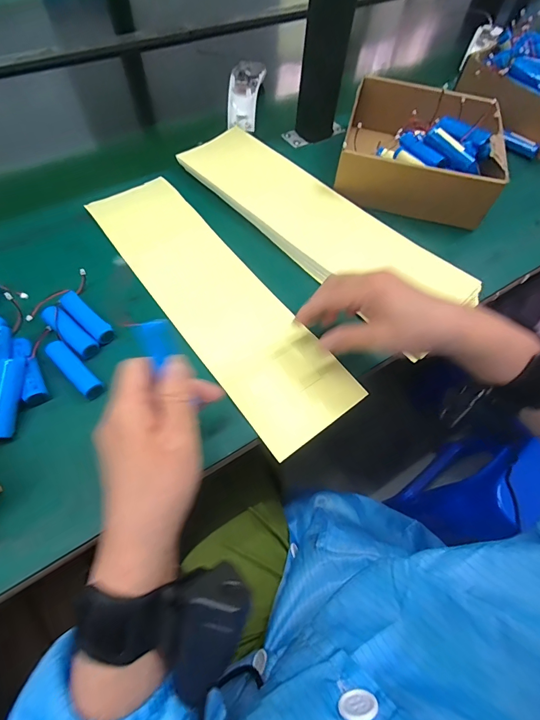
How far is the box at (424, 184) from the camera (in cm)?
49.1
